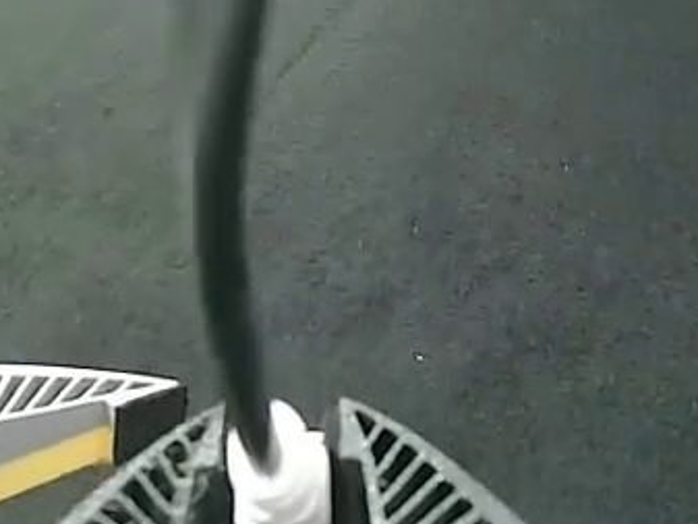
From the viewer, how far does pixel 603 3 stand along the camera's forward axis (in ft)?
1.19

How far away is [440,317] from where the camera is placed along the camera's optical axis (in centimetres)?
28.4

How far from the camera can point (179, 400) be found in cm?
18.0

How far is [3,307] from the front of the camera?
314 millimetres

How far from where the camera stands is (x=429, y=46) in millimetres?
363

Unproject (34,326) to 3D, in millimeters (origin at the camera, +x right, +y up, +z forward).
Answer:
(-103, -21, 306)

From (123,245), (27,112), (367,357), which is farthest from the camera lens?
(27,112)

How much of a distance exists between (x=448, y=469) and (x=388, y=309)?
17.8cm

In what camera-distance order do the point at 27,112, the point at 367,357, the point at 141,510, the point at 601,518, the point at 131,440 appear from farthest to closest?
the point at 27,112
the point at 367,357
the point at 601,518
the point at 131,440
the point at 141,510

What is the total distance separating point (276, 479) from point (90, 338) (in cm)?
19.9

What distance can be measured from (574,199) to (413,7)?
0.393 ft

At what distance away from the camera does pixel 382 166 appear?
1.075 ft

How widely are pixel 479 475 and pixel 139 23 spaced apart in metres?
0.25

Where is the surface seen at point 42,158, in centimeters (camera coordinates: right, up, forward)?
(-11.6, 3.9, 35.8)

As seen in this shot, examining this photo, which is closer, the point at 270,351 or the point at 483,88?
the point at 270,351

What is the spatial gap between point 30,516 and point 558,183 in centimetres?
19.2

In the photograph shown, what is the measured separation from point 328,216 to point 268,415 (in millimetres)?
209

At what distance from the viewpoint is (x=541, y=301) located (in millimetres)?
282

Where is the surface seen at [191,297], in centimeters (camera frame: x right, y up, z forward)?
(-5.1, -1.1, 30.4)

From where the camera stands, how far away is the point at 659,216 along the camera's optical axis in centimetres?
29.5

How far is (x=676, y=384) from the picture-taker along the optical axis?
10.15 inches

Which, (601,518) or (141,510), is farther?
(601,518)

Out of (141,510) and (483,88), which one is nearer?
(141,510)
